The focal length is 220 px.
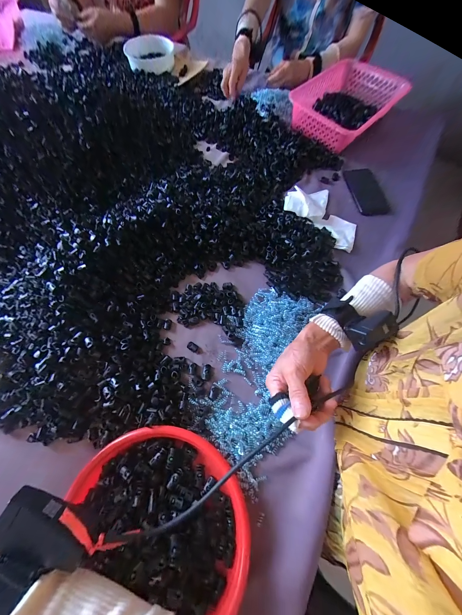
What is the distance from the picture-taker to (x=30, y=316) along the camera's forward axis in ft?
1.24

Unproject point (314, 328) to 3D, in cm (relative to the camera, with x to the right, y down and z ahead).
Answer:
(11.9, 3.1, 31.6)

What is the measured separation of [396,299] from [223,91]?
0.80 metres

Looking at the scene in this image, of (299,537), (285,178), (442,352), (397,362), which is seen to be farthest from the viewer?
(285,178)

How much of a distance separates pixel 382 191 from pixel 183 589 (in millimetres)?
870

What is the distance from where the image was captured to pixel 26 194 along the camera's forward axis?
464mm

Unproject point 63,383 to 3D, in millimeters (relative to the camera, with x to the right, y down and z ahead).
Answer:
(-262, 120, 346)

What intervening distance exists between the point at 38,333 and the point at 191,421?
29.3 centimetres

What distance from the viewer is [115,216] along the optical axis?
442 mm

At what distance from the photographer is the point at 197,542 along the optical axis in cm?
29.3

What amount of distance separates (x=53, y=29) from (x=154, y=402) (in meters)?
1.48

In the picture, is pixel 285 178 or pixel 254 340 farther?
pixel 285 178

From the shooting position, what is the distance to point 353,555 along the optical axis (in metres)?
0.19

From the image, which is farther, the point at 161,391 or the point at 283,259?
the point at 283,259

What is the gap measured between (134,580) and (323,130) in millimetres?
924

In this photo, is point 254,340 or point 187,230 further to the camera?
point 187,230

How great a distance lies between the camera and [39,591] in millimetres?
159

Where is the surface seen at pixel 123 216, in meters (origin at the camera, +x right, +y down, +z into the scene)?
(-0.215, -0.182, 0.440)

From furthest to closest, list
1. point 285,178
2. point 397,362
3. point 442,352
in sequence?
point 285,178, point 397,362, point 442,352

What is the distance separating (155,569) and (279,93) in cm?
104.7

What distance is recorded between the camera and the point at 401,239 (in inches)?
22.86

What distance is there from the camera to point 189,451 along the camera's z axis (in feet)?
1.13

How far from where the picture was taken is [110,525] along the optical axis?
0.913 feet
